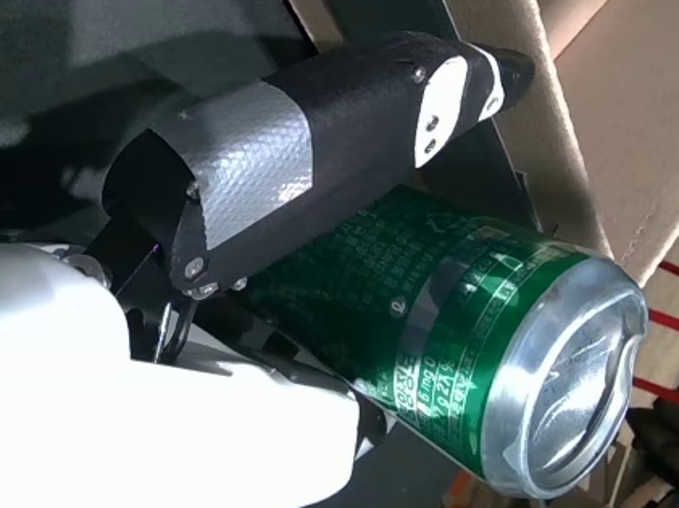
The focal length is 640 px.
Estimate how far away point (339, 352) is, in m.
0.141
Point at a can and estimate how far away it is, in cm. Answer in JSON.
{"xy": [484, 328], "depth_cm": 11.7}
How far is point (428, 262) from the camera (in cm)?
13.0
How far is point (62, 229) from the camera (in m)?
0.191
